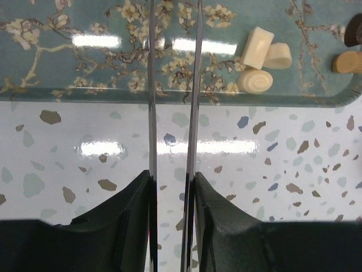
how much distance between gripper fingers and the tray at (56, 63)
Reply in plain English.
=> The gap between the jaw tips and the tray at (56, 63) is about 15.3 centimetres.
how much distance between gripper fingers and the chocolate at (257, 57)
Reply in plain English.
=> The gap between the jaw tips and the chocolate at (257, 57) is about 15.0 centimetres.
